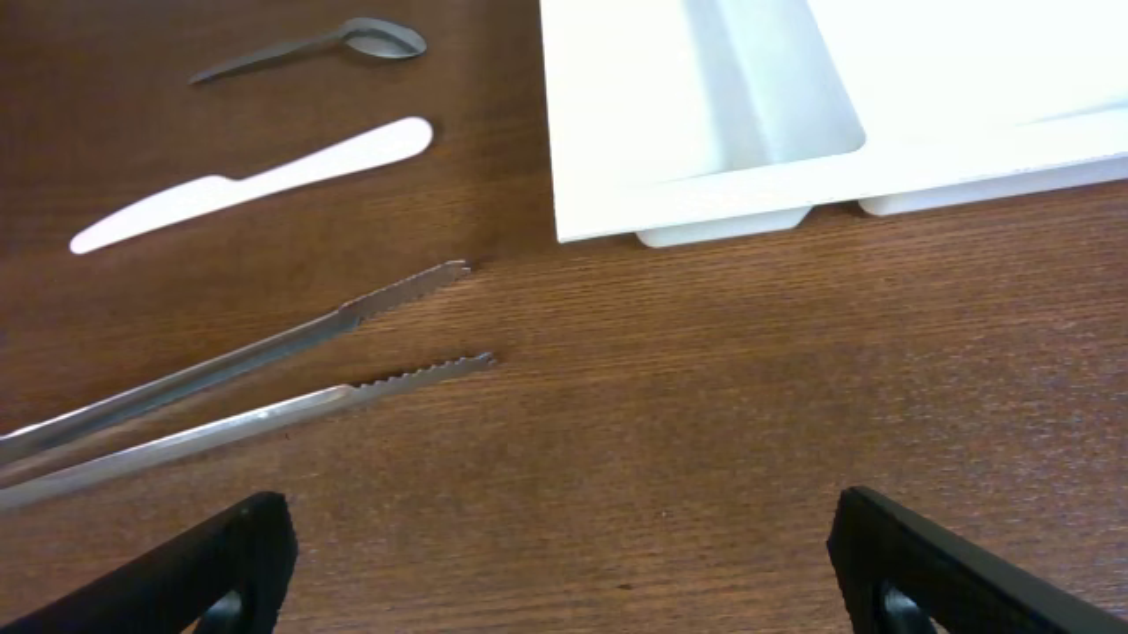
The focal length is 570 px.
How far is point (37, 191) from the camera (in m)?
0.29
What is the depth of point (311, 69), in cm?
29.6
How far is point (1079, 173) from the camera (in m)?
0.18
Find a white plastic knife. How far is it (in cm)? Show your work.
Location: (390, 143)
Edges: (76, 235), (433, 130)
Apparent size = sqrt((433 - 76)**2 + (235 - 130)**2) = 372 px
Physical size ~ 17.5 cm
Depth = focal length * physical size / apparent size = 570 * 17.5 / 372 = 26.8 cm
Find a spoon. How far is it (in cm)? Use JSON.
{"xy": [374, 36], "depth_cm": 29.0}
